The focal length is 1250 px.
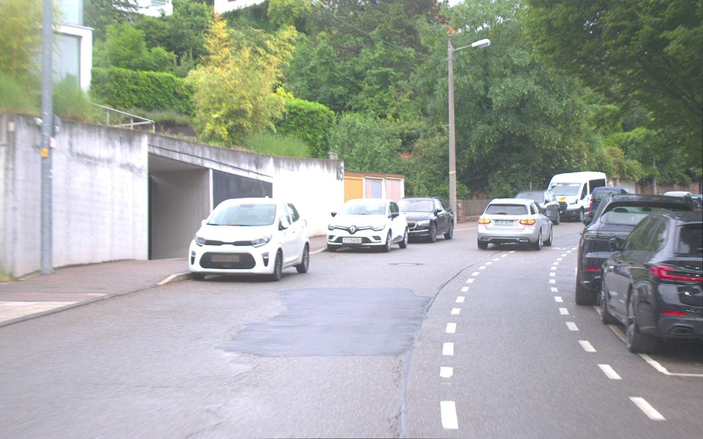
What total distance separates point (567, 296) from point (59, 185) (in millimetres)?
8949

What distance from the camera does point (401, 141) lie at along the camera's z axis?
66499 millimetres

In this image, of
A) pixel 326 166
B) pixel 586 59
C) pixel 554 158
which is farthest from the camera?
pixel 554 158

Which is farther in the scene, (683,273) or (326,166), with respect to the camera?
(326,166)

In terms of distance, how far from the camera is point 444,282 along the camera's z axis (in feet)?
75.3

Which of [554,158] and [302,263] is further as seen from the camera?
[554,158]

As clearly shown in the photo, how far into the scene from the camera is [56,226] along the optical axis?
2195 cm

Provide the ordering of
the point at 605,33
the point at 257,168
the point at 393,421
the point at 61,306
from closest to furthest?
the point at 393,421 → the point at 61,306 → the point at 605,33 → the point at 257,168

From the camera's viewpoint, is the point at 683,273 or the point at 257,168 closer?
the point at 683,273

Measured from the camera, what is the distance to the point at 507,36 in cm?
7233

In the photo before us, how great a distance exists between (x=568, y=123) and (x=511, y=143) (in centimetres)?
357

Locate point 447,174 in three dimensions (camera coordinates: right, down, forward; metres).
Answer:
(5.55, -2.25, 70.47)

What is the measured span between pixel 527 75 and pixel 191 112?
30.4m

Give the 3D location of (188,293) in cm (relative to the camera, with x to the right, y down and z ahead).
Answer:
(-256, 124, 1994)

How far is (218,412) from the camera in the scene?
911 centimetres

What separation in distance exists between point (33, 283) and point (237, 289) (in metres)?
3.47

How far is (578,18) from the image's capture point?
20717mm

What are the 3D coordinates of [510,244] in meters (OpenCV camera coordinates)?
(4.48, 0.80, 34.76)

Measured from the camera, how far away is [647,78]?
22.4 metres

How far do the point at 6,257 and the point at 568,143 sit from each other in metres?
49.3

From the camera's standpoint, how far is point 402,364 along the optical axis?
11.8 metres

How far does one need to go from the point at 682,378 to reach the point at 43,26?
18.7 meters

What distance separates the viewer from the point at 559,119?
70502mm
